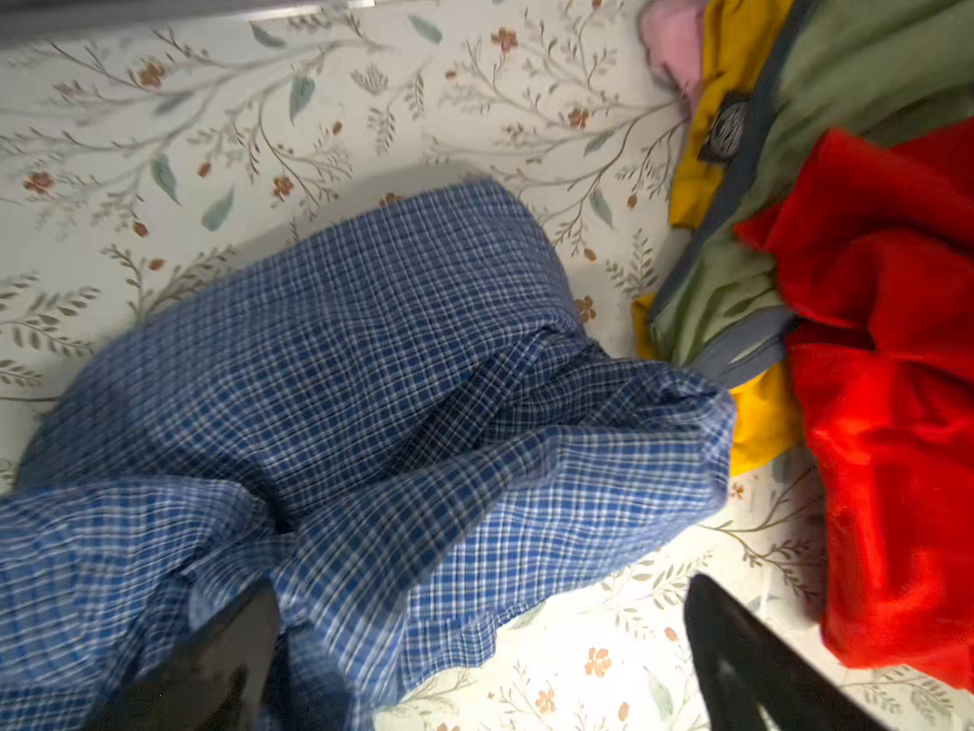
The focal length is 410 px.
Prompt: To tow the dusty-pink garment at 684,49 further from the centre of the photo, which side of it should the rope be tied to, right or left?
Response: right

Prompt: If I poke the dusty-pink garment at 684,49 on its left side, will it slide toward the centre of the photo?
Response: no

